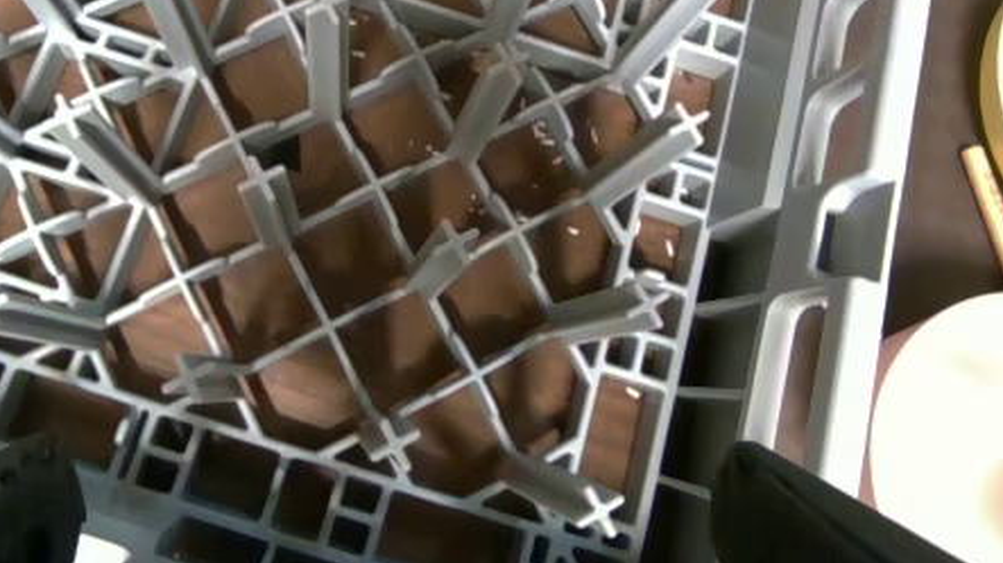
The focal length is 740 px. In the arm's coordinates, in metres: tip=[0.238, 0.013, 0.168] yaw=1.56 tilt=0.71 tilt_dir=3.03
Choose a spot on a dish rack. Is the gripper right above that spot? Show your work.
Dish rack: at (343, 148)
Going straight down, the gripper lands at: (346, 428)
Offset right in the picture ≈ -0.005 m
Offset up in the picture ≈ 0.105 m
Picture right, in the arm's axes = (cos(yaw), sin(yaw)) = (cos(1.56), sin(1.56)) = (0.011, 1.000)
Picture up, in the arm's axes = (-sin(yaw), cos(yaw)) = (-1.000, 0.011)
Move = offset right * picture right + offset up * picture up = -0.005 * (0.011, 1.000) + 0.105 * (-1.000, 0.011) = (-0.105, -0.004) m
Goal = tip + move = (0.238, 0.013) + (-0.105, -0.004) = (0.133, 0.009) m
Distance to move = sqrt((-0.105)^2 + (-0.004)^2) = 0.105 m
Lined up (within 0.02 m)? 0.105 >= 0.02, so no
